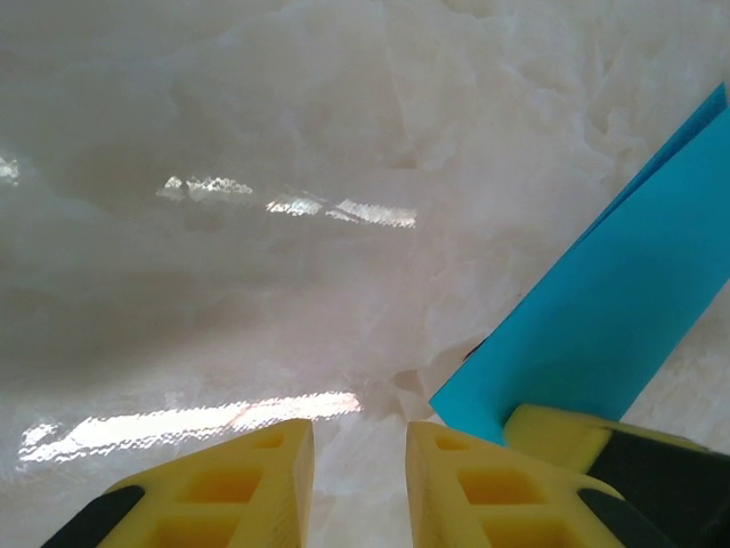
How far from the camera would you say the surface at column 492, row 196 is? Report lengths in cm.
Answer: 14.7
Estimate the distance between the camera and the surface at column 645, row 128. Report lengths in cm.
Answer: 17.5
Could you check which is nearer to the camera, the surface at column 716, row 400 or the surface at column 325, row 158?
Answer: surface at column 325, row 158
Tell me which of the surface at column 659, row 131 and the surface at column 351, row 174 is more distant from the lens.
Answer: surface at column 659, row 131
